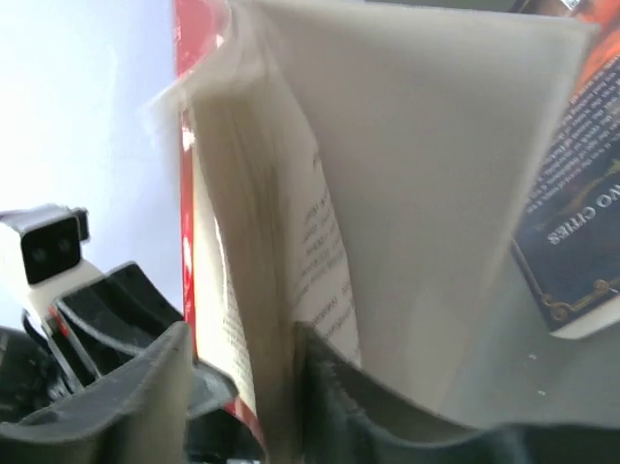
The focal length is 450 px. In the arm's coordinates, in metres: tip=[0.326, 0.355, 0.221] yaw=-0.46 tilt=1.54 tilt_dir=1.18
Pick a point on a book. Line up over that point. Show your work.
Book: pixel (565, 247)
Where the gripper would land: (607, 399)
Offset right in the picture ≈ 0.017 m, after correcting for the viewing angle (in raw pixels, the point is left of the landing spot)
Offset up in the picture ≈ 0.076 m
Picture right, in the arm's axes = (cos(yaw), sin(yaw)) = (cos(-0.46), sin(-0.46)) = (0.896, -0.444)
Picture up, in the arm's axes = (-sin(yaw), cos(yaw)) = (0.444, 0.896)
Move = offset right × picture right + offset up × picture up = 0.017 × (0.896, -0.444) + 0.076 × (0.444, 0.896) = (0.049, 0.061) m
New position = tip + move = (0.326, 0.355) + (0.049, 0.061) = (0.375, 0.416) m
Length of the move = √(0.049² + 0.061²) = 0.078 m
Lined up before the move (within 0.02 m)? 0.078 ≥ 0.02, so no
